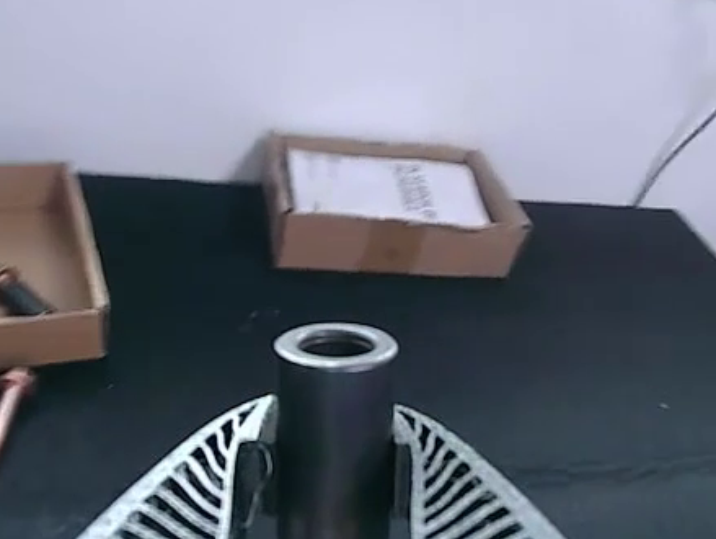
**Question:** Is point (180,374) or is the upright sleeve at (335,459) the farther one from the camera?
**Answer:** point (180,374)

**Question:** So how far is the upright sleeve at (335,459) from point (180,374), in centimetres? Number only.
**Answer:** 34.4

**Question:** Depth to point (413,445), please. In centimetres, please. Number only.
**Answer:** 12.2

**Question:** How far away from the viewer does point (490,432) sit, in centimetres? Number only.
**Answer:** 45.9

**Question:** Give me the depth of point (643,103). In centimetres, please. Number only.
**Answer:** 61.2

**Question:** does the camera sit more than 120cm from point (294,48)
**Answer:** no

